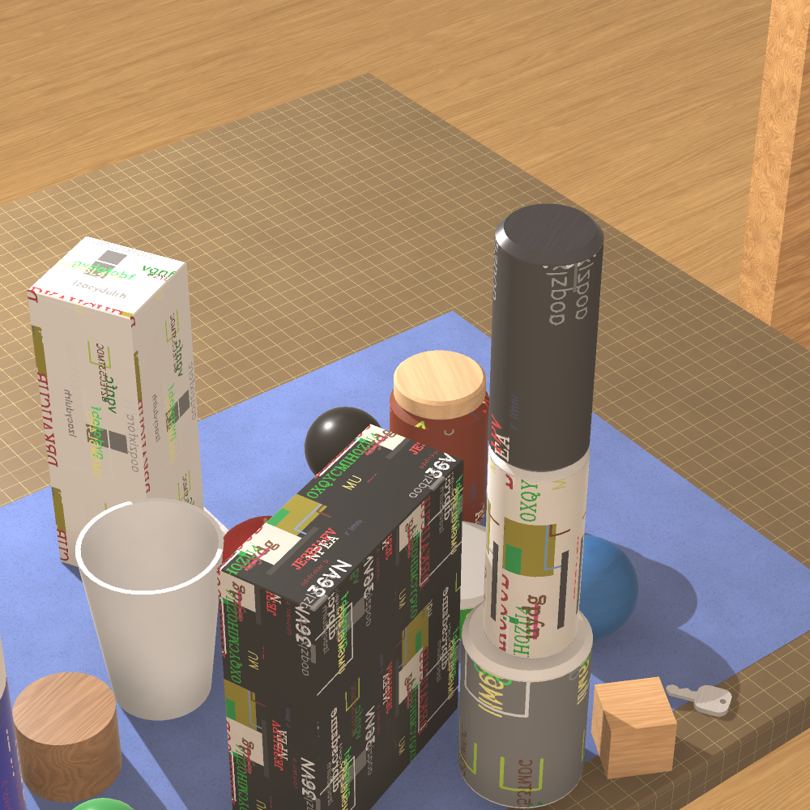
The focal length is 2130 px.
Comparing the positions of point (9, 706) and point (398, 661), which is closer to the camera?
point (9, 706)

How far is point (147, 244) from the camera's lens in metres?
1.724

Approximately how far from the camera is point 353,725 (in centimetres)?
117.7

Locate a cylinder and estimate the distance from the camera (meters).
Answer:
(67, 736), 1.219 meters

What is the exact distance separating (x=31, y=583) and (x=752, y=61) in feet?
9.028

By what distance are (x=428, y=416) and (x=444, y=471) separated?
19.0cm

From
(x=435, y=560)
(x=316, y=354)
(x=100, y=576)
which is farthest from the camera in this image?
(x=316, y=354)

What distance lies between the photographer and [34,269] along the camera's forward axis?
1694mm

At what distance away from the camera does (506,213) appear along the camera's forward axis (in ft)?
5.786

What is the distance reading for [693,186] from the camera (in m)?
3.540

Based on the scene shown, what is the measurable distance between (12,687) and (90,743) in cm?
11.7

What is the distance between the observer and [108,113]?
373.1cm

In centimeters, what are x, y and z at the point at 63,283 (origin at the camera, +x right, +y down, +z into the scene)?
(-20.6, -7.4, 128.8)

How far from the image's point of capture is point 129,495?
1345 millimetres

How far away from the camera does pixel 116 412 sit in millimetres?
1308

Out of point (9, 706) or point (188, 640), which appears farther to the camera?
point (188, 640)

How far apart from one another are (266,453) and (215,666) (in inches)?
8.52

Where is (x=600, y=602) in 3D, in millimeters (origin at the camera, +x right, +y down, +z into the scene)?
(120, 121, 1310)
